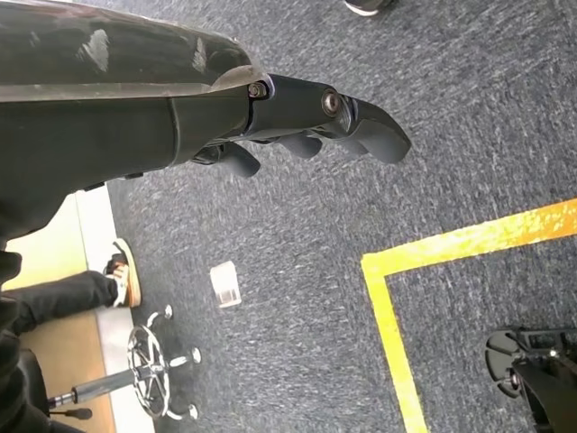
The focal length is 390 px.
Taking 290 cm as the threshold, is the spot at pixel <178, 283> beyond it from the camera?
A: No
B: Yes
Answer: A: No
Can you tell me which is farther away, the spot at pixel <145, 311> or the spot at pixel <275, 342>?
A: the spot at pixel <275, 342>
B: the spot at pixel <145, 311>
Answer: B: the spot at pixel <145, 311>
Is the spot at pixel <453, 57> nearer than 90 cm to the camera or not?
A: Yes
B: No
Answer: A: Yes
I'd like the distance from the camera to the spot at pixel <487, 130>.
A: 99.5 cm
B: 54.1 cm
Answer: B: 54.1 cm
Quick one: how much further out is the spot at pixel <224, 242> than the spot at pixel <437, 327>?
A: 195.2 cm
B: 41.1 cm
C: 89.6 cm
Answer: B: 41.1 cm
